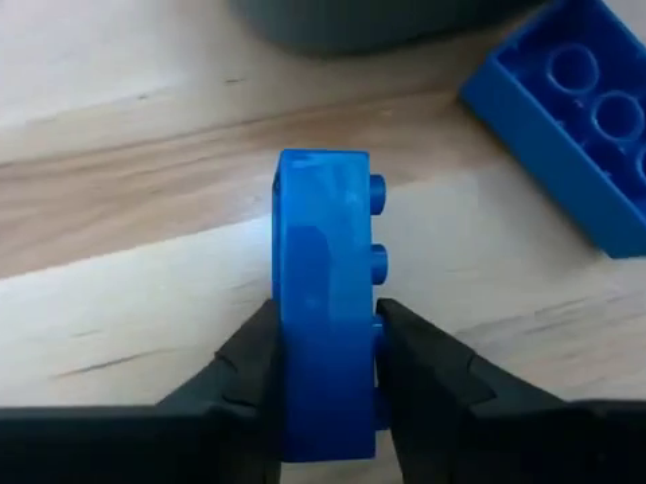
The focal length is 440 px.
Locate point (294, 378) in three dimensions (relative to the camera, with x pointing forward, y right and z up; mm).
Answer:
(85, -6, -27)

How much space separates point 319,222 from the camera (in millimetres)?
89

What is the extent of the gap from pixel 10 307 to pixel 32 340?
12 mm

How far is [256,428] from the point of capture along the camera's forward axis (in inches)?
2.26

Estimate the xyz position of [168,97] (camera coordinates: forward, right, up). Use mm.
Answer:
(125, -45, 43)

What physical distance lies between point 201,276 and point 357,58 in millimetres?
79

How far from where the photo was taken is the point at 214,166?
0.408 feet

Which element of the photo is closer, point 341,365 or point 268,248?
point 341,365

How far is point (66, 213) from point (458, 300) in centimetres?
11.5

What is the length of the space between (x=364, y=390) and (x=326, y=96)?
85 millimetres

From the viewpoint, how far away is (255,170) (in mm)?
125

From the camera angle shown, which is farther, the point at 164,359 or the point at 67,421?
the point at 164,359

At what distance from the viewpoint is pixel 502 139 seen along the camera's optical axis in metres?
0.12

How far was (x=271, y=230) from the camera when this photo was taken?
0.12 m

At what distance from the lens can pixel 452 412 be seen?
63mm

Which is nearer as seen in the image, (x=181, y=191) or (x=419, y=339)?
(x=419, y=339)

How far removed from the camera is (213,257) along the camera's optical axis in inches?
4.78

